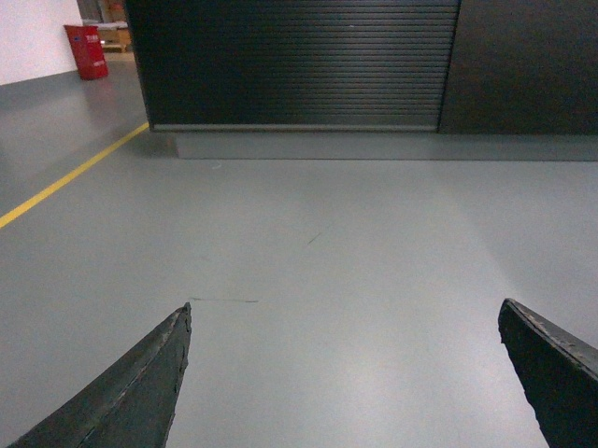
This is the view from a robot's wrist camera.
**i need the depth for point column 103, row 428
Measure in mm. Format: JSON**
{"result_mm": 64}

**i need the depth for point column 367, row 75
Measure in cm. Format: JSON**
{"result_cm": 157.7}

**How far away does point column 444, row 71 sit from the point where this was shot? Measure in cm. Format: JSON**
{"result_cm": 154.1}

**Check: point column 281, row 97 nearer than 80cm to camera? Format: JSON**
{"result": false}

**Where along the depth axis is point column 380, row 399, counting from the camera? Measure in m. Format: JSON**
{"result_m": 0.727}

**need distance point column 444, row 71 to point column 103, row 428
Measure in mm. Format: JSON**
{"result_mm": 1740}

